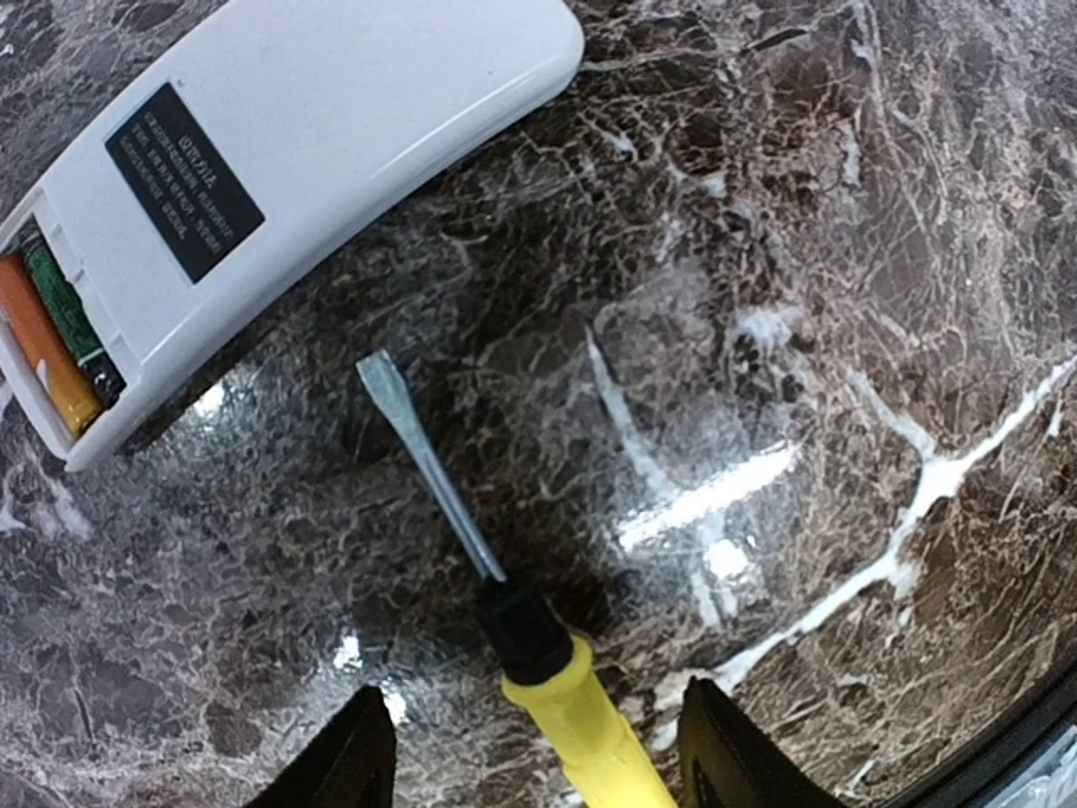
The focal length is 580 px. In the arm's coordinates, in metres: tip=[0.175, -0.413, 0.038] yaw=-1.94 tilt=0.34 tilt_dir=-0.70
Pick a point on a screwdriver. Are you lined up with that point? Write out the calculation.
Screwdriver: at (581, 733)
Spot straight below the gripper: (533, 688)
Gap right in the picture ≈ 0.010 m
Gap up in the picture ≈ -0.012 m
Picture right, in the arm's axes = (cos(yaw), sin(yaw)) = (cos(-1.94), sin(-1.94)) = (-0.361, -0.933)
Picture up, in the arm's axes = (-sin(yaw), cos(yaw)) = (0.933, -0.361)
Move = gap right × picture right + gap up × picture up = 0.010 × (-0.361, -0.933) + (-0.012) × (0.933, -0.361) = (-0.015, -0.005) m
Target = tip + move = (0.175, -0.413) + (-0.015, -0.005) = (0.160, -0.418) m
Distance to move = √((-0.015)² + (-0.005)²) = 0.016 m
Lined up (within 0.02 m)? 0.016 < 0.02, so yes
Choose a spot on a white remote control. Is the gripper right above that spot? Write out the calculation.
White remote control: at (322, 152)
Spot straight below the gripper: (533, 688)
Gap right in the picture ≈ -0.033 m
Gap up in the picture ≈ 0.097 m
Picture right, in the arm's axes = (cos(yaw), sin(yaw)) = (cos(-1.94), sin(-1.94)) = (-0.361, -0.933)
Picture up, in the arm's axes = (-sin(yaw), cos(yaw)) = (0.933, -0.361)
Move = gap right × picture right + gap up × picture up = -0.033 × (-0.361, -0.933) + 0.097 × (0.933, -0.361) = (0.102, -0.004) m
Target = tip + move = (0.175, -0.413) + (0.102, -0.004) = (0.277, -0.417) m
Distance to move = √(0.102² + (-0.004)²) = 0.102 m
Lined up (within 0.02 m)? 0.102 ≥ 0.02, so no
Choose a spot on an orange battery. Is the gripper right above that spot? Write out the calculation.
Orange battery: at (42, 345)
Spot straight below the gripper: (533, 688)
Gap right in the picture ≈ -0.096 m
Gap up in the picture ≈ 0.069 m
Picture right, in the arm's axes = (cos(yaw), sin(yaw)) = (cos(-1.94), sin(-1.94)) = (-0.361, -0.933)
Picture up, in the arm's axes = (-sin(yaw), cos(yaw)) = (0.933, -0.361)
Move = gap right × picture right + gap up × picture up = -0.096 × (-0.361, -0.933) + 0.069 × (0.933, -0.361) = (0.099, 0.065) m
Target = tip + move = (0.175, -0.413) + (0.099, 0.065) = (0.274, -0.348) m
Distance to move = √(0.099² + 0.065²) = 0.118 m
Lined up (within 0.02 m)? 0.118 ≥ 0.02, so no
